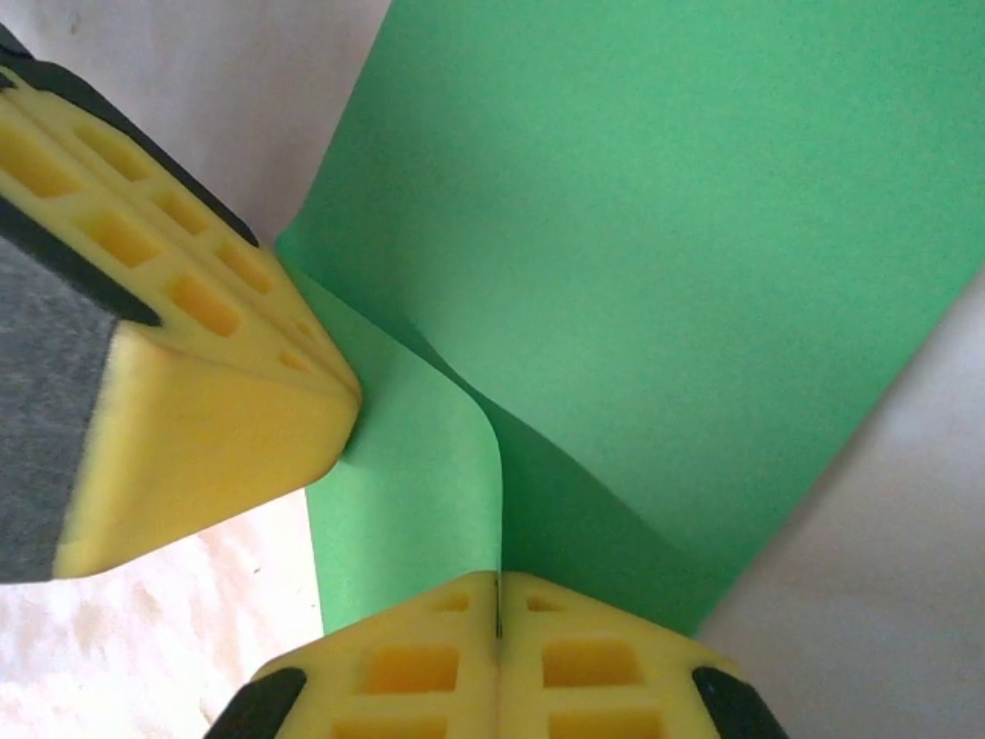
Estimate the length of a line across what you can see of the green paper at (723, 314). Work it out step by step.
True size: about 8.4 cm
Edge pixels: (363, 314), (941, 314)
Apparent size = 941 - 363 = 578 px
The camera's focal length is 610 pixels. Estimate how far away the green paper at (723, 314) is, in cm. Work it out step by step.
Depth = focal length * true size / apparent size = 610 * 8.4 / 578 = 8.9 cm
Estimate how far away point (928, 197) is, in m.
0.068
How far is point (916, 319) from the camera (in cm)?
6.8
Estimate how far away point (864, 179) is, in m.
0.071
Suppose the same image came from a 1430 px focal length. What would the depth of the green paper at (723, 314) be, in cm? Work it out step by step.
Depth = focal length * true size / apparent size = 1430 * 8.4 / 578 = 20.8 cm
